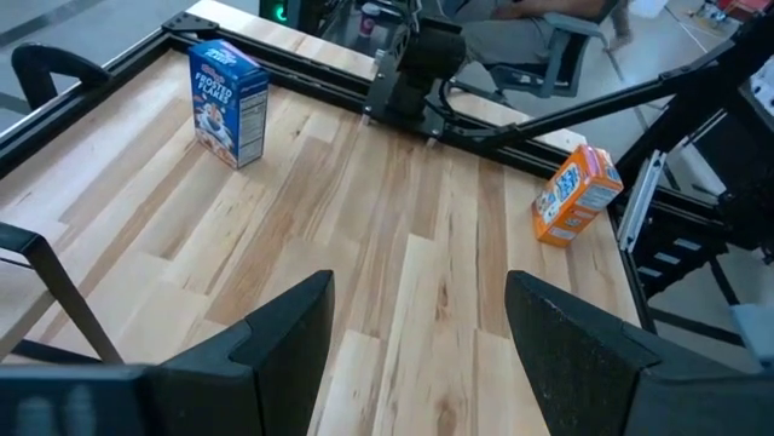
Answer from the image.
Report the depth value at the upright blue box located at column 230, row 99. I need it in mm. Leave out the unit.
405
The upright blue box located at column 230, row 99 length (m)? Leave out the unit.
0.14
